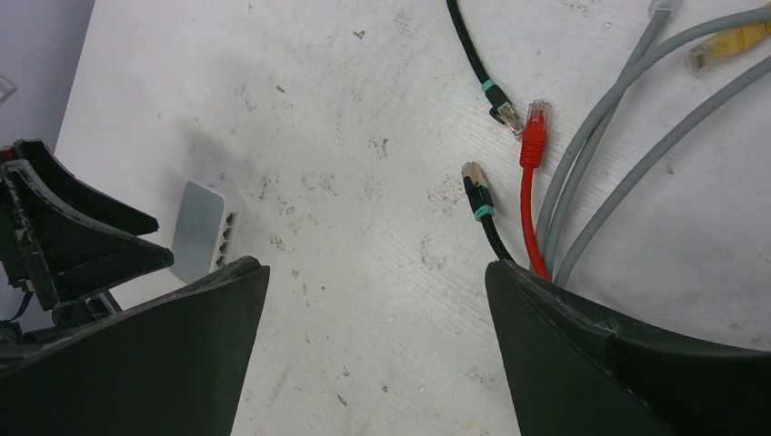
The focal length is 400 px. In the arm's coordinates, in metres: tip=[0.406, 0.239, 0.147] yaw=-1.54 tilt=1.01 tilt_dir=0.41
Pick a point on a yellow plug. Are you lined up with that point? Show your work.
Yellow plug: pixel (732, 41)
Going straight down, the gripper lands at: (480, 250)
Offset right in the picture ≈ 0.132 m
Offset up in the picture ≈ 0.108 m
Picture right, in the arm's axes = (cos(yaw), sin(yaw)) = (cos(-1.54), sin(-1.54)) = (0.031, -1.000)
Picture up, in the arm's axes = (-sin(yaw), cos(yaw)) = (1.000, 0.031)
Move = offset right * picture right + offset up * picture up = 0.132 * (0.031, -1.000) + 0.108 * (1.000, 0.031) = (0.112, -0.129) m
Target = tip + move = (0.406, 0.239) + (0.112, -0.129) = (0.518, 0.110) m
Length of the move = sqrt(0.112^2 + (-0.129)^2) = 0.171 m
Lined up (within 0.02 m)? 0.171 >= 0.02, so no
